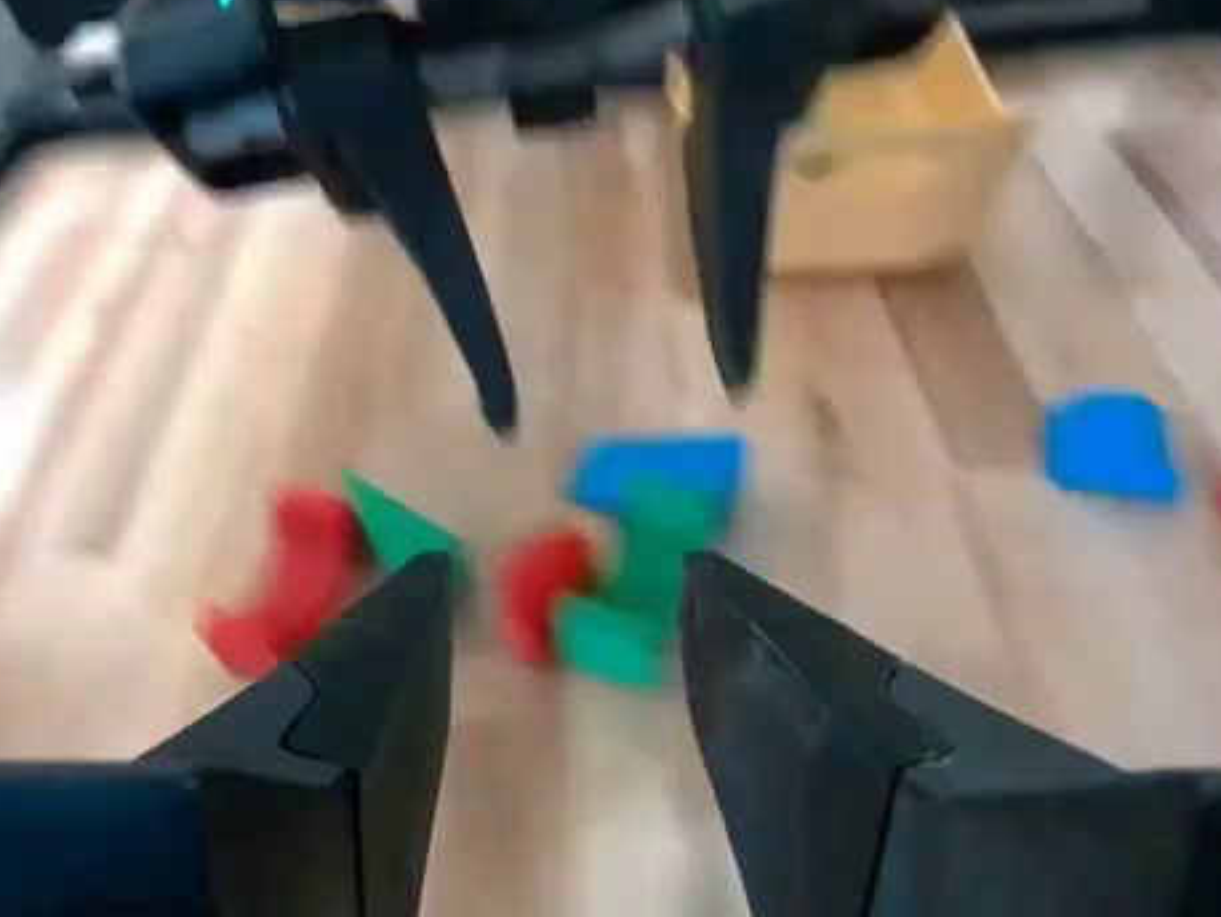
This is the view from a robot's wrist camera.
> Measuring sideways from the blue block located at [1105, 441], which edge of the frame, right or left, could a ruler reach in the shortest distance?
Right.
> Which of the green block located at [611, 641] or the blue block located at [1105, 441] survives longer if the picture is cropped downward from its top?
The green block.
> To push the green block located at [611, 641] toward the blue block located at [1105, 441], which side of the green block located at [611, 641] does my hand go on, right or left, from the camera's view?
Left.
